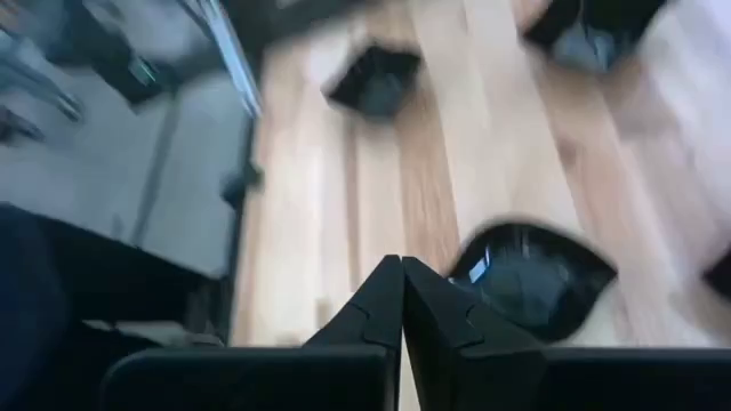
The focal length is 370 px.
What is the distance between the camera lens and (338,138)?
0.427 metres

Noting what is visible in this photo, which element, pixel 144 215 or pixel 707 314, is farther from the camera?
pixel 144 215

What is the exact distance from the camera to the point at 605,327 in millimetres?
242

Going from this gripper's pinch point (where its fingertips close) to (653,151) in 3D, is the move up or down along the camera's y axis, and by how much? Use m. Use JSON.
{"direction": "up", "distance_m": 0.060}

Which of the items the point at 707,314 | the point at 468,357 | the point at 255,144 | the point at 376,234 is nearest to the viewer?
the point at 468,357

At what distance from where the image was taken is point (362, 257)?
347 millimetres

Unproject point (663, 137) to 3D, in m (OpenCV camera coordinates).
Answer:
(0.220, -0.052, 0.274)

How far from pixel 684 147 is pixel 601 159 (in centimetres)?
5.1

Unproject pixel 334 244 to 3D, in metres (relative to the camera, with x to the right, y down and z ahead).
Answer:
(-0.031, 0.036, 0.368)

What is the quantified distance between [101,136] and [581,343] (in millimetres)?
2581

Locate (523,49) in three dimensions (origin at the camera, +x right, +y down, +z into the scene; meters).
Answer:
(0.153, -0.154, 0.363)

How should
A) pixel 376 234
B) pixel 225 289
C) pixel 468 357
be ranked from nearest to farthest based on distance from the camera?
pixel 468 357 → pixel 376 234 → pixel 225 289

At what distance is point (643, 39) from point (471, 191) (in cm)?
19.1

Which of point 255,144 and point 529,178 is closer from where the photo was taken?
point 529,178

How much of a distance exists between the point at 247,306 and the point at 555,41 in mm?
377

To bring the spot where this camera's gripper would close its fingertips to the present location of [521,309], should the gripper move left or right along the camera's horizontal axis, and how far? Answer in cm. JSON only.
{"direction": "right", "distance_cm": 9.4}

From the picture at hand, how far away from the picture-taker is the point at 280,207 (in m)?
0.424

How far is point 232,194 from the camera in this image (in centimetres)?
47.3

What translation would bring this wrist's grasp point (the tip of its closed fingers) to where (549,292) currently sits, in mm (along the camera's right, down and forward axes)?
(112, 38, 141)

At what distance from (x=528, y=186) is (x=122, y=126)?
2.400m

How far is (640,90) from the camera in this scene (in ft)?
0.971

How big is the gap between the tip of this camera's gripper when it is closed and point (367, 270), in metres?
0.234

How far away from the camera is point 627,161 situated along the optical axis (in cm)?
27.9

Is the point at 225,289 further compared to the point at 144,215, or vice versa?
the point at 144,215

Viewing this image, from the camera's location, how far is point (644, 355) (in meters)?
0.037

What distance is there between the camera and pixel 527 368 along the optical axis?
4.0cm

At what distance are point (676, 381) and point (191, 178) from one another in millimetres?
1824
